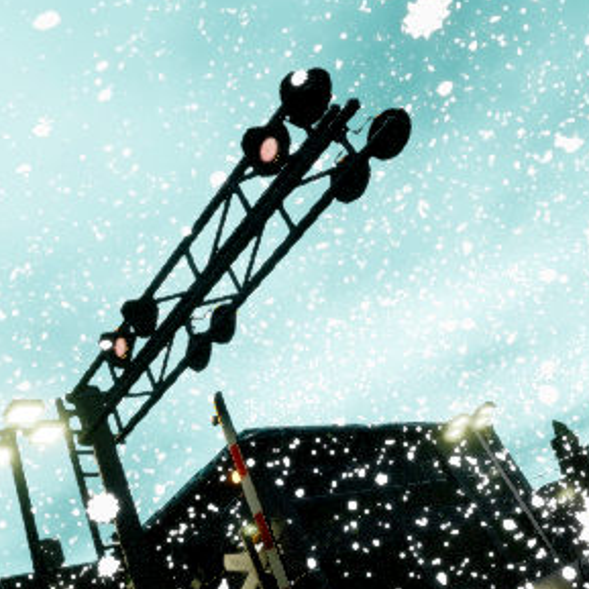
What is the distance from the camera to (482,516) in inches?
1627

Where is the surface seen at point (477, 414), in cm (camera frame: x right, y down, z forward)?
(755, 525, 2833)

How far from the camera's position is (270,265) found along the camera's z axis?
9.81 metres

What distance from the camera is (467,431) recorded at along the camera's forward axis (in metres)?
44.7

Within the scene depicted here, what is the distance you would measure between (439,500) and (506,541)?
5.62m

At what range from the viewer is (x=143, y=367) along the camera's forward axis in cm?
1047

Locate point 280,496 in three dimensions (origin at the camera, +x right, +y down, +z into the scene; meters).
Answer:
(-0.86, 9.94, 31.17)

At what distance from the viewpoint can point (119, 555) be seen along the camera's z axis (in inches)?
1565

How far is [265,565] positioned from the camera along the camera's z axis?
1069 centimetres

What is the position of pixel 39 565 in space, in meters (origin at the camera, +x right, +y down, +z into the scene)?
(-5.20, 5.55, 12.39)

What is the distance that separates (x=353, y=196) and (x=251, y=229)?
157 centimetres

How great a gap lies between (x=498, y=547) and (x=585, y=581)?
6971mm

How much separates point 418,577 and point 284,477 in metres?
8.18

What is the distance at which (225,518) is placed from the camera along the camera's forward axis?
110 feet

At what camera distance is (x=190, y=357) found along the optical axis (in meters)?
10.9

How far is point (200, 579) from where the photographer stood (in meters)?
10.4
